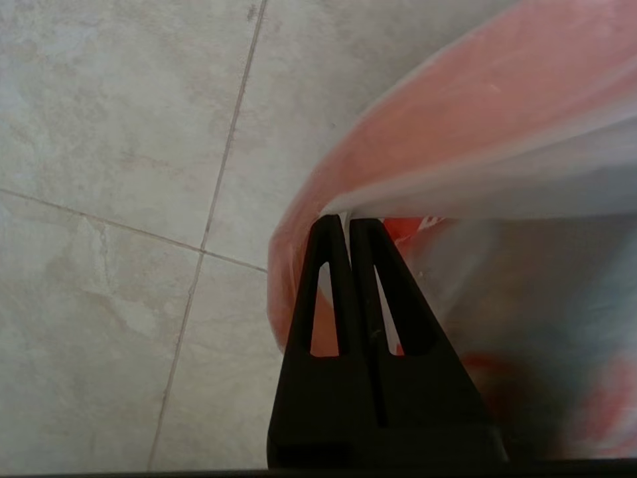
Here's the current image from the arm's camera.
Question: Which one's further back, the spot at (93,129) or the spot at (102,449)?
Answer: the spot at (102,449)

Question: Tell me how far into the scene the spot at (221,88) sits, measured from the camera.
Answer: 33.0 cm

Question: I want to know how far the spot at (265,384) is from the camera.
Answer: 43.0 cm

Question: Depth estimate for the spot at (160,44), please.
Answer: 32.1 cm

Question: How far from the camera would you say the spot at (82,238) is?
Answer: 37.8 cm

